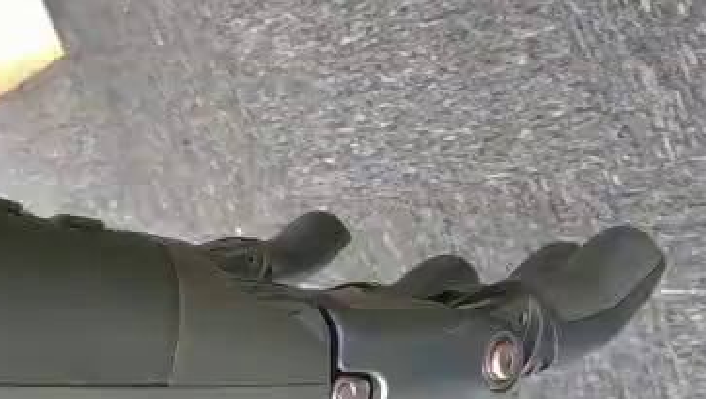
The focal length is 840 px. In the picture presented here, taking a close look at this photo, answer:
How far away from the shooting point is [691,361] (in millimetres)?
805

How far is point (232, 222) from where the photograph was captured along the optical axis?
4.252 feet

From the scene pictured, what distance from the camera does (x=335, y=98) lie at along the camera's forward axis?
3.299 feet

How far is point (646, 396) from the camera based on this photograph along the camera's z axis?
86.6 centimetres

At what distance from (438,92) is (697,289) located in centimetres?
32.4

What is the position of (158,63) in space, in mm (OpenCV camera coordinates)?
(-283, -202, 1256)

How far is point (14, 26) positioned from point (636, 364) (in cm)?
117.1

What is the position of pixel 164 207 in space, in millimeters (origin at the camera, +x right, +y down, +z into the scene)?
(-307, 10, 1427)

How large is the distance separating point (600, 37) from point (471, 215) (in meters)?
0.278

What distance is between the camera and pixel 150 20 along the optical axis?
121.9cm

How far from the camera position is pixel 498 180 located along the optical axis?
2.887 feet

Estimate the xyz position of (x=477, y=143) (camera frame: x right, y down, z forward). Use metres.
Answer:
(0.132, -0.060, 0.876)

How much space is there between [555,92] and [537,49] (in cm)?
4.4

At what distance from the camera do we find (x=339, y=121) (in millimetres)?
1021

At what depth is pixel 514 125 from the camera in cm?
83.2

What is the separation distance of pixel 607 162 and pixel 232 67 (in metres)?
0.552

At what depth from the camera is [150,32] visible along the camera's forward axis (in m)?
1.232
